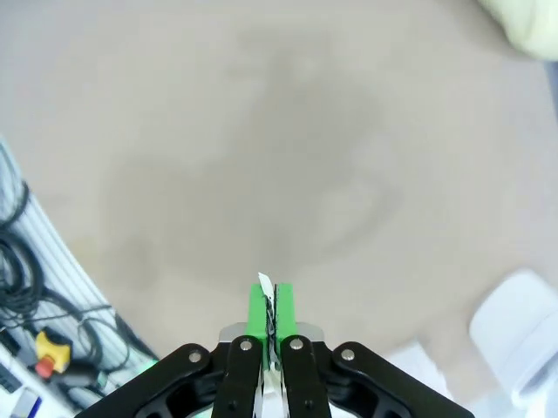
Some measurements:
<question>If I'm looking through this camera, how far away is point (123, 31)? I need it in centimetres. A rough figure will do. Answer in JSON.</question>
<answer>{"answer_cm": 23}</answer>
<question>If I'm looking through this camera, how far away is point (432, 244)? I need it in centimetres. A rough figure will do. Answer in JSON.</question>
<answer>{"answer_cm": 32}</answer>
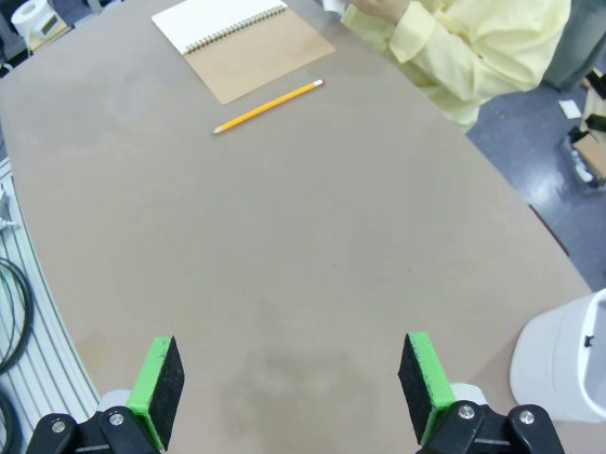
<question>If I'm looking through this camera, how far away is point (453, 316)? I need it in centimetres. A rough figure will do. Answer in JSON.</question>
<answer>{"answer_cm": 43}</answer>
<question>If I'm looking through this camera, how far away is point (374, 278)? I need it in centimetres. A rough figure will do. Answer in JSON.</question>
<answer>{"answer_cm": 45}</answer>
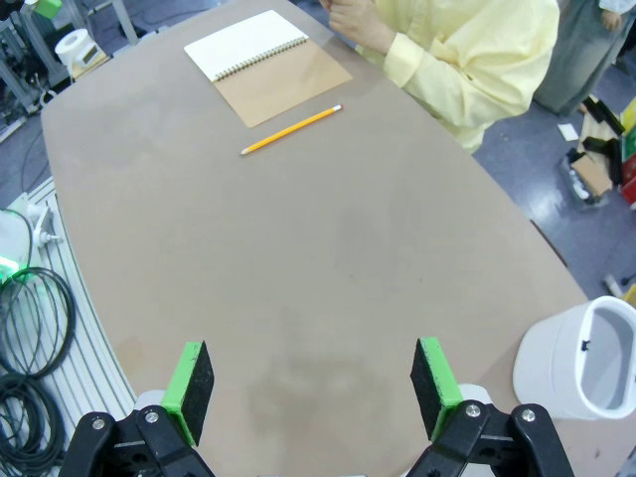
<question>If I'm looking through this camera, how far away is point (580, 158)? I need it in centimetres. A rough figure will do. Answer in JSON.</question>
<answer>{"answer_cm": 151}</answer>
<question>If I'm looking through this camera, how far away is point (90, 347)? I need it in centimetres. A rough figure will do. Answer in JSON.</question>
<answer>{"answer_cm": 54}</answer>
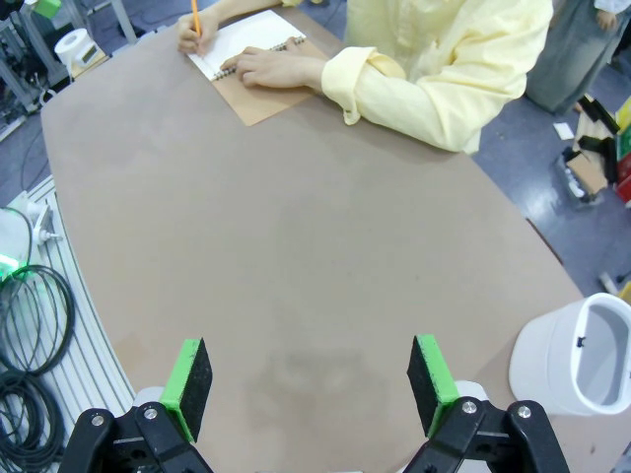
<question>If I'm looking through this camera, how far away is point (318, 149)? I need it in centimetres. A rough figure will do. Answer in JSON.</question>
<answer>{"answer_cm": 52}</answer>
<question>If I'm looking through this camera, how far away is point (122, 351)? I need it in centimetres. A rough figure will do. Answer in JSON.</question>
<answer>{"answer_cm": 41}</answer>
